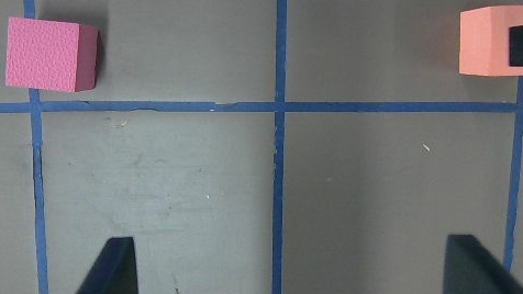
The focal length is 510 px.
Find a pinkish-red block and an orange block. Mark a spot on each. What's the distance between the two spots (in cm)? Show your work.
Pinkish-red block: at (52, 54), depth ≈ 43.9 cm
Orange block: at (483, 54), depth ≈ 45.6 cm
Difference across the image ≈ 37.7 cm
Depth difference = 45.6 - 43.9 = 1.7 cm
Distance = √(difference across the image² + depth difference²) = √(37.7² + 1.7²) = 37.7 cm
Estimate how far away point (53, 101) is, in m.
0.50
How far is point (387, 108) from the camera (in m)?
0.51
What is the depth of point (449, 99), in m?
0.51
